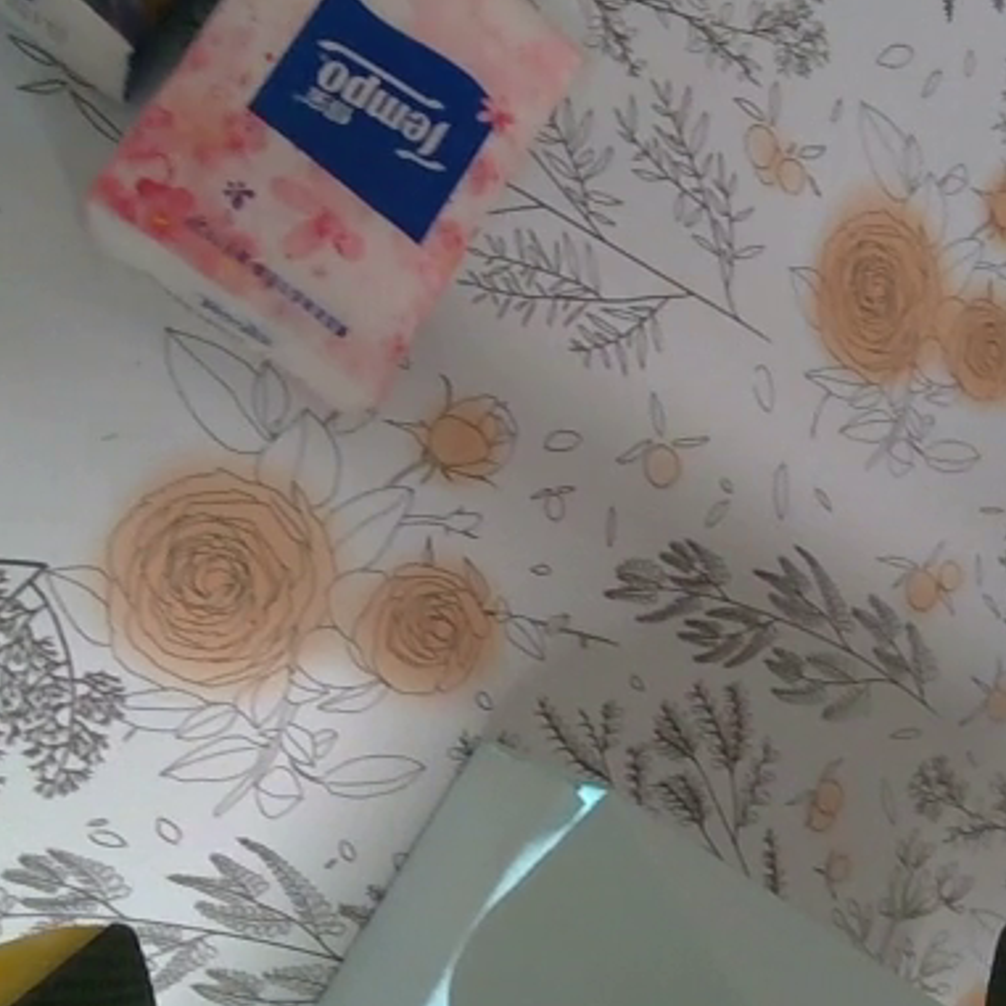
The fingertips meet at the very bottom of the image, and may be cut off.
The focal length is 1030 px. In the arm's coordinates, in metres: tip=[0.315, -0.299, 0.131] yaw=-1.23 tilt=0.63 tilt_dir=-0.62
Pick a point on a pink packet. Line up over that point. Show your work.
Pink packet: at (304, 183)
Where the gripper would land: (252, 725)
Error right in the image ≈ 0.004 m
Error up in the image ≈ 0.092 m
Image right, in the arm's axes = (cos(yaw), sin(yaw)) = (cos(-1.23), sin(-1.23)) = (0.334, -0.942)
Image up, in the arm's axes = (-sin(yaw), cos(yaw)) = (0.942, 0.334)
Move = error right × image right + error up × image up = 0.004 × (0.334, -0.942) + 0.092 × (0.942, 0.334) = (0.088, 0.027) m
Target = tip + move = (0.315, -0.299) + (0.088, 0.027) = (0.403, -0.272) m
Distance to move = √(0.088² + 0.027²) = 0.092 m
Already lined up (within 0.02 m)? 0.092 ≥ 0.02, so no
